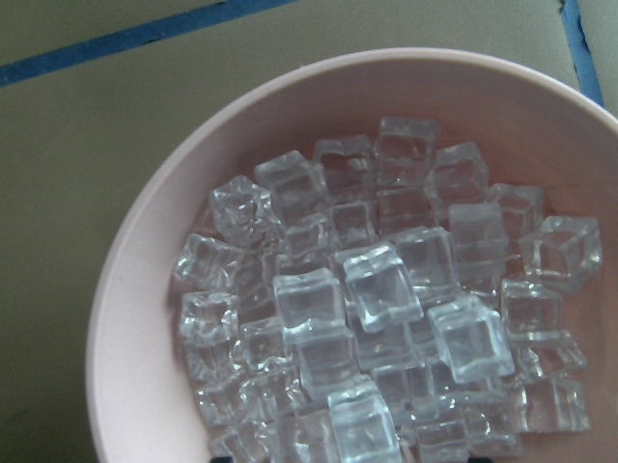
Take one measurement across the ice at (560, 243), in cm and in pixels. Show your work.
Physical size ≈ 3.0 cm
Endpoints: (560, 216), (560, 289)
Size in pixels = 289 - 216 = 73 px
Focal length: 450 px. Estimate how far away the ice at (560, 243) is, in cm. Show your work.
Distance from the camera = focal length * physical size / size in pixels = 450 * 3.0 / 73 = 18.5 cm
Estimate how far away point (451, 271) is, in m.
0.180
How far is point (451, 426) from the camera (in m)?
0.184
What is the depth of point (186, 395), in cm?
18.6
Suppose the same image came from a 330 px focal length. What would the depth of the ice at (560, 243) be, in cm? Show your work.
Distance from the camera = focal length * physical size / size in pixels = 330 * 3.0 / 73 = 13.6 cm
